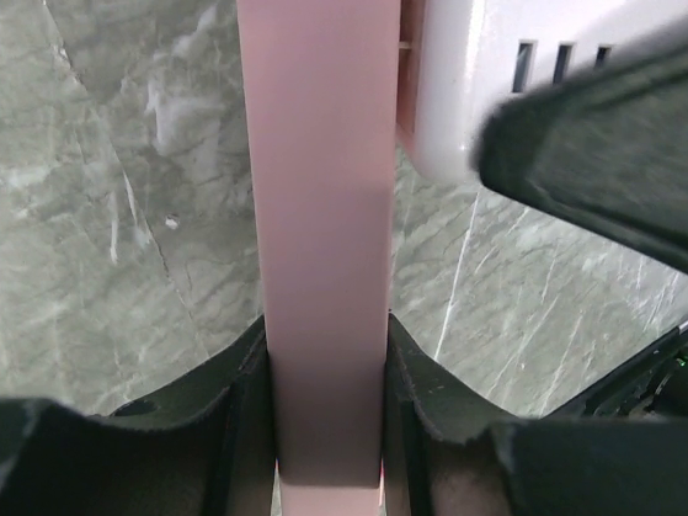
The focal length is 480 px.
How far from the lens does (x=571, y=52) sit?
0.249ft

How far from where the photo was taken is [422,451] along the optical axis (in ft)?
0.21

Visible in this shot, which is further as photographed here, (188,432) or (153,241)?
(153,241)

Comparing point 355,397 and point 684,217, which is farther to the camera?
point 355,397

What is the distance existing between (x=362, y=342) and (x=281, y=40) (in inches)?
2.43

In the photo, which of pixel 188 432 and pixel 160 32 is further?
pixel 160 32

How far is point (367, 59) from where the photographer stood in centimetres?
7.7

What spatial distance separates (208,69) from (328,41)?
0.09 metres

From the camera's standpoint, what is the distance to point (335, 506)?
0.13 metres

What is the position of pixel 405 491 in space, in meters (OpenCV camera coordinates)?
(0.010, 0.038, 0.078)

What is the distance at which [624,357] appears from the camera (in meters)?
0.39

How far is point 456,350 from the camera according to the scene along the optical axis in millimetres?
273

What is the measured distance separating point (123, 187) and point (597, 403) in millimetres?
383

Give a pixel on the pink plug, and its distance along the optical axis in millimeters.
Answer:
(325,212), 90 millimeters

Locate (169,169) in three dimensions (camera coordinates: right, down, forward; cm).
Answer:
(-5.7, -2.9, 15.9)

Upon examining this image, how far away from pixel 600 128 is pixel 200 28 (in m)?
0.12

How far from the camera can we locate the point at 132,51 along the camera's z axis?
0.460 feet

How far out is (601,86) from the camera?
0.224ft
